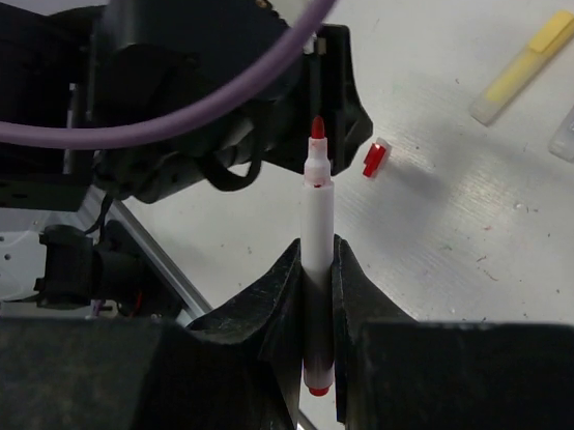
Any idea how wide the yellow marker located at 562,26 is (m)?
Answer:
It's about 0.025 metres across.
